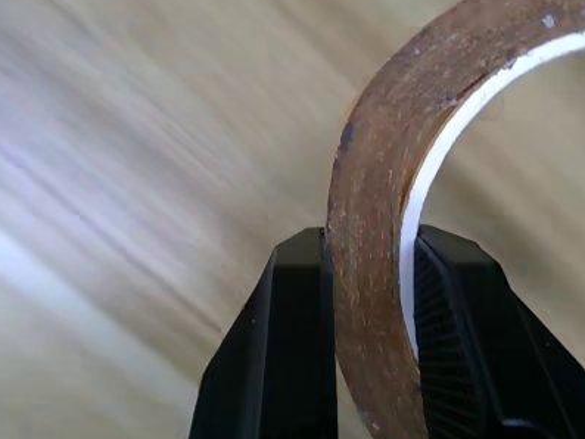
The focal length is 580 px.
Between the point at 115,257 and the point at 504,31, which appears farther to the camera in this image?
the point at 115,257

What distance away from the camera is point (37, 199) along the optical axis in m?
0.154

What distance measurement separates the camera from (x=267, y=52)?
17.9 cm

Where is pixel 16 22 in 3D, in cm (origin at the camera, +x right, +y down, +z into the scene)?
(-7.5, -5.4, 15.6)

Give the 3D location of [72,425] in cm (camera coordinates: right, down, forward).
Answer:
(-5.6, 5.3, 15.3)

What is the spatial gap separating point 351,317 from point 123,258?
0.280ft

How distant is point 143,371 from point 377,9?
0.449 feet

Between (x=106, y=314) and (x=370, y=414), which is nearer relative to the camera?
(x=370, y=414)

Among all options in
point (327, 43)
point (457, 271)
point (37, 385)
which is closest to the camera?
point (457, 271)

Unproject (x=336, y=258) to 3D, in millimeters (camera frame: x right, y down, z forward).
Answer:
(7, 6, 97)

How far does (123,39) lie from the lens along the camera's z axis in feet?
0.541

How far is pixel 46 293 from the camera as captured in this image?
0.503 ft

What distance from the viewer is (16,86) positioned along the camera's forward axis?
0.155 m

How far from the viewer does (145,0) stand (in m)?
0.168

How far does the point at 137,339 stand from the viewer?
159 mm

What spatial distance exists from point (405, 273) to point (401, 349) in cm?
1.2

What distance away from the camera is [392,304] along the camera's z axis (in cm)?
9.6

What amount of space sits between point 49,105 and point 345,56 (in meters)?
0.091

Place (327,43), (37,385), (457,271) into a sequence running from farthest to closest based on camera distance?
(327,43), (37,385), (457,271)

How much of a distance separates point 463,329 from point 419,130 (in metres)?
0.040

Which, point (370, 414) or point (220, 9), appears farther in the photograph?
point (220, 9)

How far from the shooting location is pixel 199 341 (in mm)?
164

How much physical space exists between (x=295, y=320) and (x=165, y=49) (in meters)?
0.122
